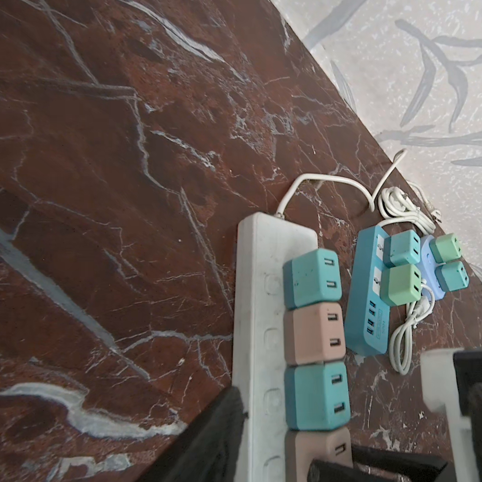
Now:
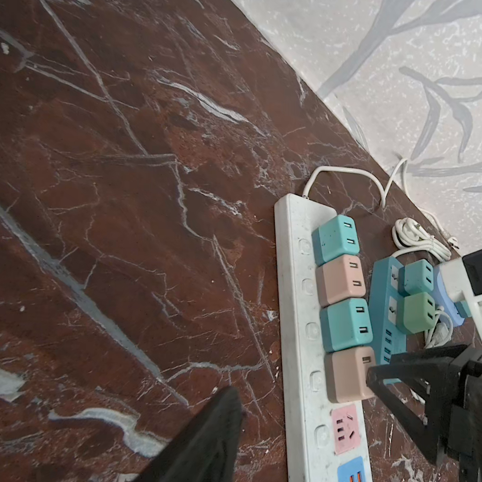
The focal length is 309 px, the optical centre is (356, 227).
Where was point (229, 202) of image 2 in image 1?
[200, 151]
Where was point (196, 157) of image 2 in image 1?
[160, 95]
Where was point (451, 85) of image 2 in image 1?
[449, 45]
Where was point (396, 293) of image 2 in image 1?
[382, 264]
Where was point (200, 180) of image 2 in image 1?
[165, 122]
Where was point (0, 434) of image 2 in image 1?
out of view
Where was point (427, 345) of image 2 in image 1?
[408, 318]
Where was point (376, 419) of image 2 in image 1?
[355, 391]
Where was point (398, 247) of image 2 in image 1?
[384, 217]
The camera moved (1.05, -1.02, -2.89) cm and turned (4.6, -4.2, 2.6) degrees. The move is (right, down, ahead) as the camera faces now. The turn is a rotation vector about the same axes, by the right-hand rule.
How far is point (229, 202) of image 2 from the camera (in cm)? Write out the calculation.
In image 1: (200, 151)
Lens distortion: small, but non-square pixels can throw off triangulation
Depth ≈ 32.4 cm
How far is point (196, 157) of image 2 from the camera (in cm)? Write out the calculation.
In image 1: (160, 95)
Lens distortion: small, but non-square pixels can throw off triangulation
Depth ≈ 31.4 cm
